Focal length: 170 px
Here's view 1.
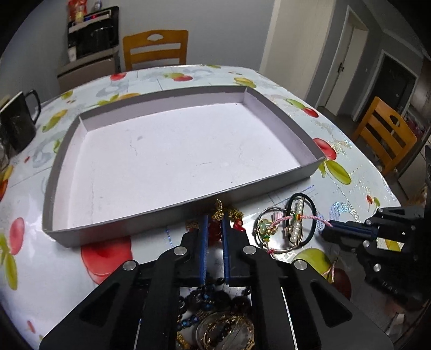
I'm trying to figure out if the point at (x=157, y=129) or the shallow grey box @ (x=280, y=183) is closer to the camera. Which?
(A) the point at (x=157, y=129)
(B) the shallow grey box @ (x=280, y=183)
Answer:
(B)
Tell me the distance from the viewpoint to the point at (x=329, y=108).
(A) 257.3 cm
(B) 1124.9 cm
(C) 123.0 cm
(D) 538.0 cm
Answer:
(A)
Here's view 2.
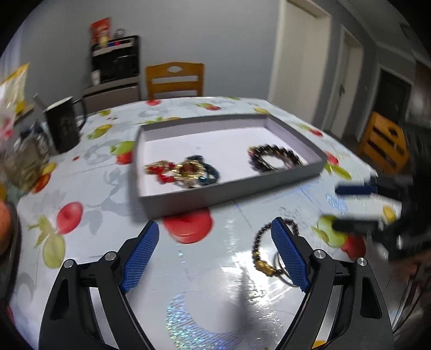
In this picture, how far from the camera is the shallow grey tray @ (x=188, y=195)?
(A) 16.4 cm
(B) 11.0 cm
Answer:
(A)
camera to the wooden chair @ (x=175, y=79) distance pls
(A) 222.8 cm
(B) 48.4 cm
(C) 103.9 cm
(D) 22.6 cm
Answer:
(C)
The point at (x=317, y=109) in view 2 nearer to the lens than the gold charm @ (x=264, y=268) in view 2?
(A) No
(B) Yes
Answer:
(A)
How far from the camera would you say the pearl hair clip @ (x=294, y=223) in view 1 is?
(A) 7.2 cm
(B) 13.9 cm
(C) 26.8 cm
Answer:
(B)
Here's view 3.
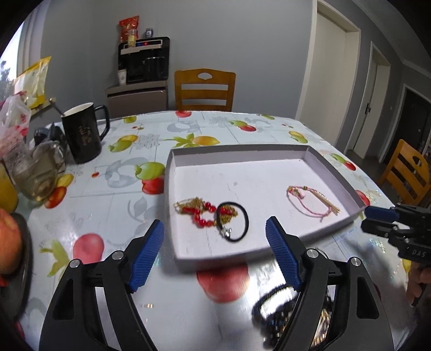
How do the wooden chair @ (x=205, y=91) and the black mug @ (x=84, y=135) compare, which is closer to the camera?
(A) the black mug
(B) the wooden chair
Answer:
(A)
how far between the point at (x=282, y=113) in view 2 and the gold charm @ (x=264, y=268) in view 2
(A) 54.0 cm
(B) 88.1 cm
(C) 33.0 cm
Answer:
(A)
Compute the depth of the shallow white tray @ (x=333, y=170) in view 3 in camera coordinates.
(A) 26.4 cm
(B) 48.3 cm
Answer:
(A)
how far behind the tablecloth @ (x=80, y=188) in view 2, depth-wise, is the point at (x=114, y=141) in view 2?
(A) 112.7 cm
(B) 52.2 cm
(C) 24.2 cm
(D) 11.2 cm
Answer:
(D)
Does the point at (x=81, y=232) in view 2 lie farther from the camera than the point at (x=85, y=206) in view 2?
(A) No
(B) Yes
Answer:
(A)
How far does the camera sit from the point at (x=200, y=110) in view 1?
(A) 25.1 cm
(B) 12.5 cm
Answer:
(A)
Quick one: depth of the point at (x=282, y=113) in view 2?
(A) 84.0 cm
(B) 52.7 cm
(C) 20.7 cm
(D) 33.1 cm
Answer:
(B)
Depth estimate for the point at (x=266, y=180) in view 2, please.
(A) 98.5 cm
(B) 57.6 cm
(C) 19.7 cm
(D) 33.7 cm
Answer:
(C)
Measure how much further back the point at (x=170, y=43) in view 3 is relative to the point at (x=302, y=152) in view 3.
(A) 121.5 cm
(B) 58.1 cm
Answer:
(B)
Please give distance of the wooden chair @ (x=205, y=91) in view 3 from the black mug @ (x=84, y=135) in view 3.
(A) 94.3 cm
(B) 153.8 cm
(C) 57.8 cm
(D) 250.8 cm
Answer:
(A)
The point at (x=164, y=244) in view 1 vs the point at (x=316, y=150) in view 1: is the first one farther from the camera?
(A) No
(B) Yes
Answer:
(A)
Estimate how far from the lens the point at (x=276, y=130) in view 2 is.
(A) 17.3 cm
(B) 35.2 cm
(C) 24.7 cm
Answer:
(B)
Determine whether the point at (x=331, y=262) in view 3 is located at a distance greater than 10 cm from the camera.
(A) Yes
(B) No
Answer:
(B)
